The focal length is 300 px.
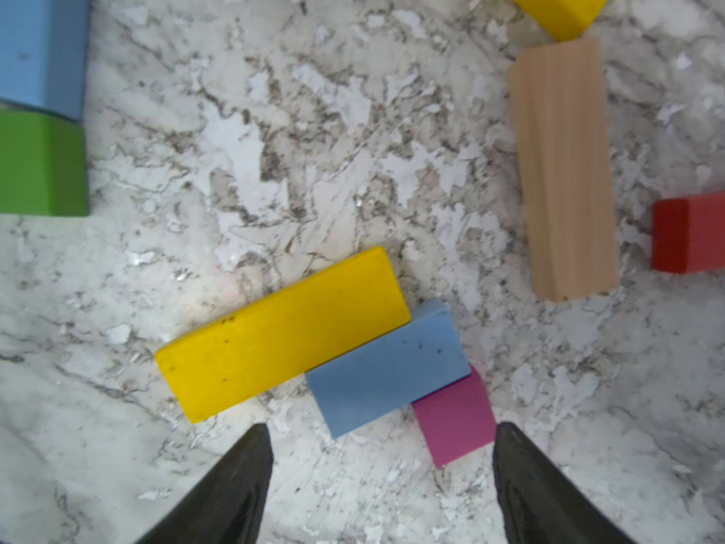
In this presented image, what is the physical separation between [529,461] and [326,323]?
0.073 m

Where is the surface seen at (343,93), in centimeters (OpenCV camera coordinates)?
(-0.7, -6.4, 11.7)

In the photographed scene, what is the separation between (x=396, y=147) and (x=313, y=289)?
62mm

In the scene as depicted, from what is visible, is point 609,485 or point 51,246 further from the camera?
point 609,485

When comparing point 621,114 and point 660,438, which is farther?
point 660,438

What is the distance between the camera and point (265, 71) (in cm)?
11.5

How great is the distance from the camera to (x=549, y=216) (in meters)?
0.115

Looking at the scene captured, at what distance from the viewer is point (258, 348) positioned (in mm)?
114

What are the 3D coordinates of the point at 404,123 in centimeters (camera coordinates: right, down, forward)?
(1.7, -5.5, 12.0)

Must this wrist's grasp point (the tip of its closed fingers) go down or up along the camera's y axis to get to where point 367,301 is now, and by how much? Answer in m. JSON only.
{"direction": "up", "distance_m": 0.040}

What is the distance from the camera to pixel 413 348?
0.387 feet

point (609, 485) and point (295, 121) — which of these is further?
point (609, 485)

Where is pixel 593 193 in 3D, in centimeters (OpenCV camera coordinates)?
(8.9, -2.8, 11.4)

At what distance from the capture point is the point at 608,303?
0.448ft

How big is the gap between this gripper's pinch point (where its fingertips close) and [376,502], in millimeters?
69

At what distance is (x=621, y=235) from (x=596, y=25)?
0.270 ft

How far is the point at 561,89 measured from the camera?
108mm

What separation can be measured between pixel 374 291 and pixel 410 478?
90 millimetres

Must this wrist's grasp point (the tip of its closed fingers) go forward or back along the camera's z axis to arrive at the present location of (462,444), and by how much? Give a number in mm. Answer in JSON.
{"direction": "forward", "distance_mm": 29}

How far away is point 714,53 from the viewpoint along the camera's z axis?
0.407 feet

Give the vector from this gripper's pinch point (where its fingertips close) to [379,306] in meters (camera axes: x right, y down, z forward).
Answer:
(0.002, -0.038, 0.019)

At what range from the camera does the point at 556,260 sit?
0.117 m

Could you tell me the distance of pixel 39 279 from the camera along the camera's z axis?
120mm

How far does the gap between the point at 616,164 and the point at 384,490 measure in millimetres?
171

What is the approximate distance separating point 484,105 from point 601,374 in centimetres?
12.8
